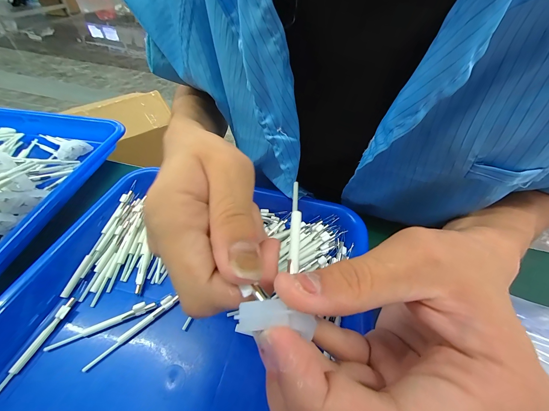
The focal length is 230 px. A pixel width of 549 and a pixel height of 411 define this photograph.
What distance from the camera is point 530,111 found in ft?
0.419

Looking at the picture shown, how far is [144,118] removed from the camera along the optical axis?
3.398 feet

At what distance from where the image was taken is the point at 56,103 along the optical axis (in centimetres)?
156.9

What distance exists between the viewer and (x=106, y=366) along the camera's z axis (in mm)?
155

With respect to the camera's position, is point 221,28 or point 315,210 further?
point 315,210

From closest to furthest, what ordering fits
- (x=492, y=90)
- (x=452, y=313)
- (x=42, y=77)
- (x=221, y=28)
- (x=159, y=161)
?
(x=452, y=313) → (x=492, y=90) → (x=221, y=28) → (x=159, y=161) → (x=42, y=77)

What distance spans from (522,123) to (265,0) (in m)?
0.162

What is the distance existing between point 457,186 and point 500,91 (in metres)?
0.066

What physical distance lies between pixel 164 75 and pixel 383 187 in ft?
0.883

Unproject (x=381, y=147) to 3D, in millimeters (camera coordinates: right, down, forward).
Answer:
(74, -40, 158)

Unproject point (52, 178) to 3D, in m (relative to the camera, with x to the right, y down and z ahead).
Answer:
(-0.225, -0.027, 0.233)

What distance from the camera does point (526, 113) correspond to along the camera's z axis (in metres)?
0.129

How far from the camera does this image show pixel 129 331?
166 millimetres

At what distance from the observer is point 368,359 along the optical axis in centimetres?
11.3

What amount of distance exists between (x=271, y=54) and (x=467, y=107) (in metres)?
0.125

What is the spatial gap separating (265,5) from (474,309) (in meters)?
0.177

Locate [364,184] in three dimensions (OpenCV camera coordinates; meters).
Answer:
(0.083, -0.019, 0.214)

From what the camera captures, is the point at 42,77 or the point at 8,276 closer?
the point at 8,276

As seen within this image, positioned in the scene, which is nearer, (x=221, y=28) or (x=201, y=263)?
(x=201, y=263)

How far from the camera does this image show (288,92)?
160mm

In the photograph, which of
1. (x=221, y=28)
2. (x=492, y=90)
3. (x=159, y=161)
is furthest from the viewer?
(x=159, y=161)

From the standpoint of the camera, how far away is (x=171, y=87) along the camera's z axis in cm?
192.5

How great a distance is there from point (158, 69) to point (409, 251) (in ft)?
1.005
